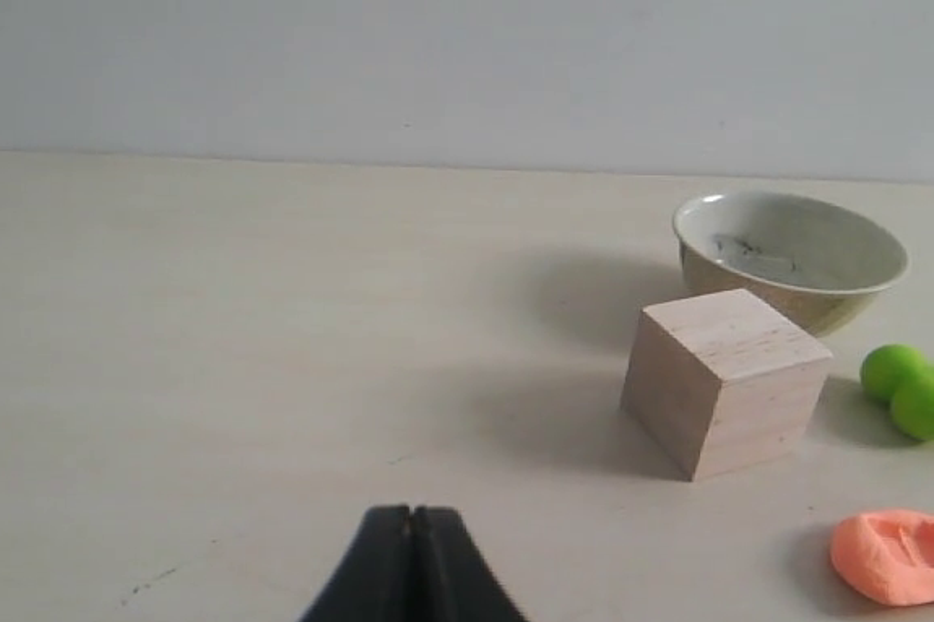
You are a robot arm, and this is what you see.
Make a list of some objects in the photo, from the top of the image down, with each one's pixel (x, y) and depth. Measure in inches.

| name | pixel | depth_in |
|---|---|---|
| white bowl | [821, 263] | 19.8 |
| green plastic object | [887, 367] | 16.3 |
| green plastic object | [912, 408] | 15.5 |
| orange plastic object | [887, 556] | 12.6 |

